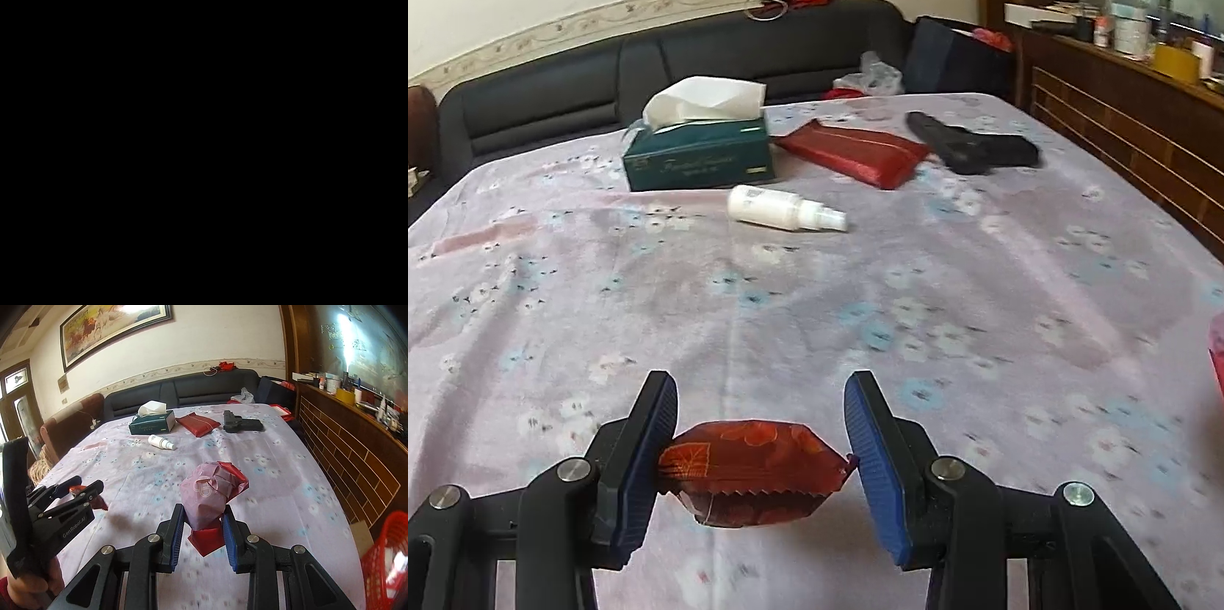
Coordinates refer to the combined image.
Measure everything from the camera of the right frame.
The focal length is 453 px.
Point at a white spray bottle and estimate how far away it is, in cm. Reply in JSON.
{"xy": [783, 212], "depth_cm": 34.6}
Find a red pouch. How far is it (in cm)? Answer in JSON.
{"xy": [853, 149], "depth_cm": 44.3}
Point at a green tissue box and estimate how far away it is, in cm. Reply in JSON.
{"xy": [699, 157], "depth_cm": 41.3}
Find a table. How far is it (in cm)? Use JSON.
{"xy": [912, 307], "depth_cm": 26.6}
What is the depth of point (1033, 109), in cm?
106.9
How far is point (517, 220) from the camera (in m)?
0.43
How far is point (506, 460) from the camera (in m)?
0.20
